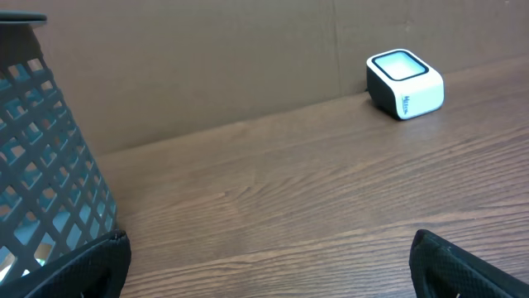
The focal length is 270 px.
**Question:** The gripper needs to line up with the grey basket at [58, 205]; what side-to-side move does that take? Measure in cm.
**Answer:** My estimate is 18.3 cm to the left.

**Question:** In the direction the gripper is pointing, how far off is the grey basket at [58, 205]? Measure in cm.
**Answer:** Roughly 11.9 cm ahead of the tips.

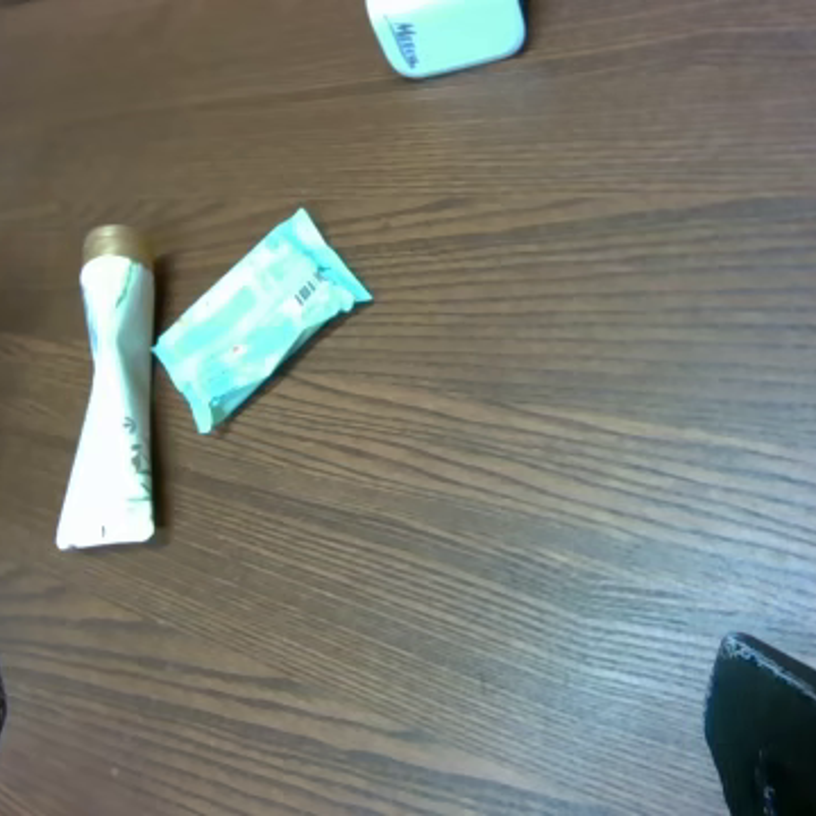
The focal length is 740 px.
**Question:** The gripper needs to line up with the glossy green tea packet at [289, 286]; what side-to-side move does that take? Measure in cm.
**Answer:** My estimate is 3.9 cm to the left.

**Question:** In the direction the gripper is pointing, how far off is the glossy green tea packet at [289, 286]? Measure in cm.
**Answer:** Roughly 35.9 cm ahead of the tips.

